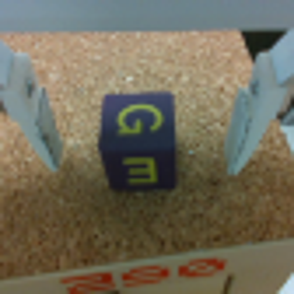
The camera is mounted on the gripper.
Prompt: To grasp the purple cube, what opening width is needed?
Response: I'd put it at 1.3 inches.

Prompt: How long is the purple cube physically?
Response: Estimated 1.8 inches.

Prompt: If I'm looking through this camera, how far away is the purple cube?
Response: The purple cube sits about 6.4 inches away.

